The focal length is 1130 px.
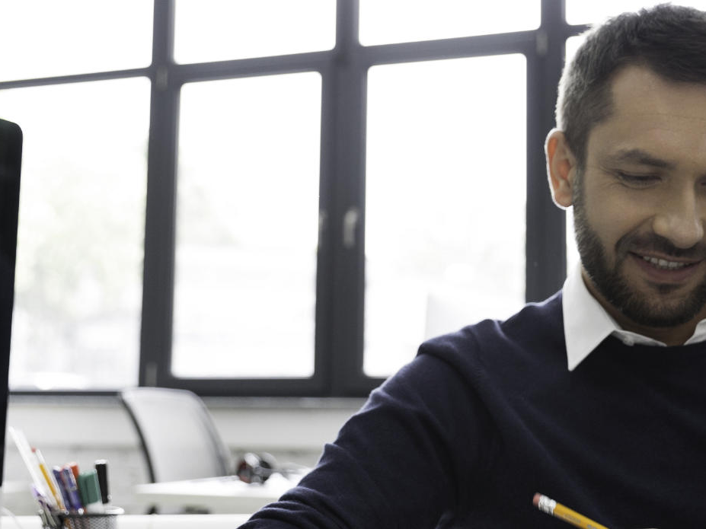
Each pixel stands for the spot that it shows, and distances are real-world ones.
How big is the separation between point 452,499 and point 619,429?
0.17 meters

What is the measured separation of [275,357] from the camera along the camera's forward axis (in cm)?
419

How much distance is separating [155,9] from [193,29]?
163 mm

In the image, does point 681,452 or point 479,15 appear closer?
point 681,452

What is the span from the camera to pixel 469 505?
1029 mm

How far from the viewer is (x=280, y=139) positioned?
4.25 metres

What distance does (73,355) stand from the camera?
4.52 meters

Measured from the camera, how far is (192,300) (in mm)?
4327

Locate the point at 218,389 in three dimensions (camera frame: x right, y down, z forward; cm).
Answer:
(-49, 46, 421)

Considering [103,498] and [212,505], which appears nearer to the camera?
[103,498]

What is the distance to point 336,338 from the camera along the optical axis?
4067 millimetres

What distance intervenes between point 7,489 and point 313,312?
1.17 meters

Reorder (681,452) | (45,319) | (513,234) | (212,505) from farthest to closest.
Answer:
(45,319), (513,234), (212,505), (681,452)

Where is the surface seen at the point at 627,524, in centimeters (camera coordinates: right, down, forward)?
(24, 23, 98)

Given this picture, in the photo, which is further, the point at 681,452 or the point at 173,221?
the point at 173,221

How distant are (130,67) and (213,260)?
33.5 inches

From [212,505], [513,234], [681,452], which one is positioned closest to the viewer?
[681,452]

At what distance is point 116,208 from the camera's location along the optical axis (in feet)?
14.7

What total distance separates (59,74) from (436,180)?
1654mm

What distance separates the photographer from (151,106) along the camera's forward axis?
174 inches

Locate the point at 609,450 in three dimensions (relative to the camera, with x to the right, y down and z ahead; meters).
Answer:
(0.23, 0.17, 1.01)

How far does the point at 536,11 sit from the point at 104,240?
73.6 inches

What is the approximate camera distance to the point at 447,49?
13.2ft
